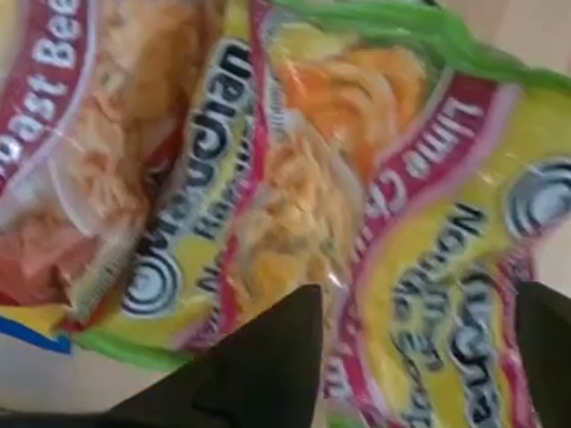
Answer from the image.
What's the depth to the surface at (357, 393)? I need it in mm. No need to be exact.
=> About 138mm.
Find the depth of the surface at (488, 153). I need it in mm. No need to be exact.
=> About 121mm.
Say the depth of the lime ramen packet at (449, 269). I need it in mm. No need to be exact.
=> About 126mm.
